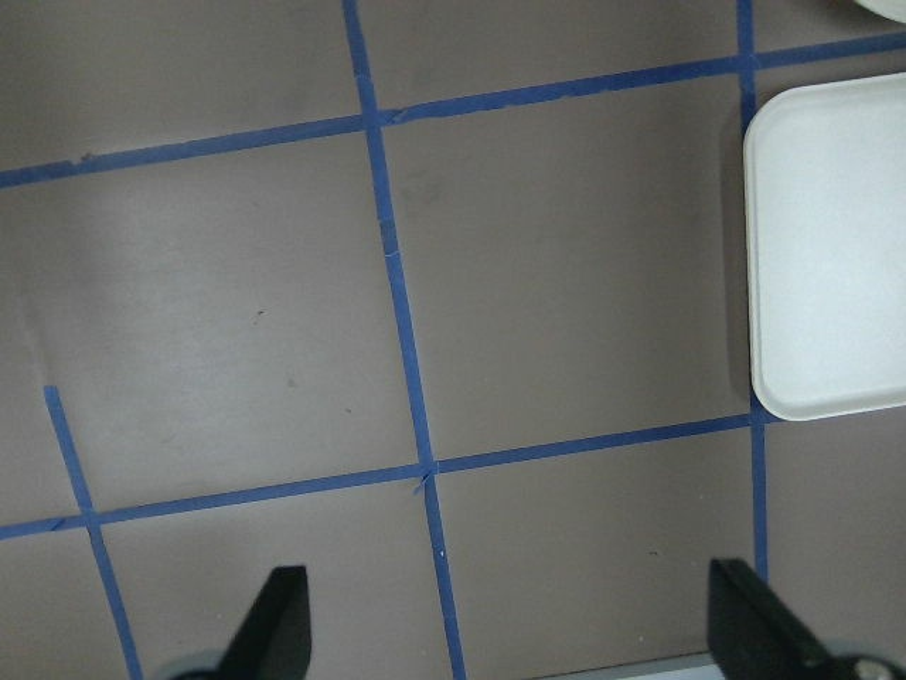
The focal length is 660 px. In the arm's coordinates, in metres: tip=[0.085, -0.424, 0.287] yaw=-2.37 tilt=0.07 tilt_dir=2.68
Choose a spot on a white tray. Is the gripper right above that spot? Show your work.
White tray: pixel (826, 145)
Going straight down, the gripper lands at: (463, 347)
Error right in the image ~ 0.236 m
Error up in the image ~ 0.129 m
Image right, in the arm's axes = (cos(yaw), sin(yaw)) = (cos(-2.37), sin(-2.37)) = (-0.717, -0.697)
Image up, in the arm's axes = (-sin(yaw), cos(yaw)) = (0.697, -0.717)
Move = error right * image right + error up * image up = 0.236 * (-0.717, -0.697) + 0.129 * (0.697, -0.717) = (-0.079, -0.257) m
Target = tip + move = (0.085, -0.424) + (-0.079, -0.257) = (0.006, -0.681) m
Distance to move = sqrt((-0.079)**2 + (-0.257)**2) = 0.269 m
Lined up (within 0.02 m)? 0.269 >= 0.02, so no
